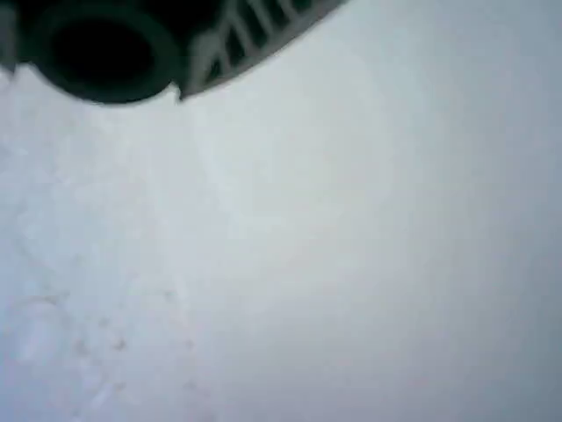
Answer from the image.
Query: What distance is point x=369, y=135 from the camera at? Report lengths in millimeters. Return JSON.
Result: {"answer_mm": 234}
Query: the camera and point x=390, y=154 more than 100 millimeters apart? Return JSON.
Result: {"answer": true}
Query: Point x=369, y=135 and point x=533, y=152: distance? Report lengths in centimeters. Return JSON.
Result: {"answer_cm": 9.5}
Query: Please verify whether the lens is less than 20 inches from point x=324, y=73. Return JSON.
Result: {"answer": true}
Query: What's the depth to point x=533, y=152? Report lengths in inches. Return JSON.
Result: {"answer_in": 9.1}
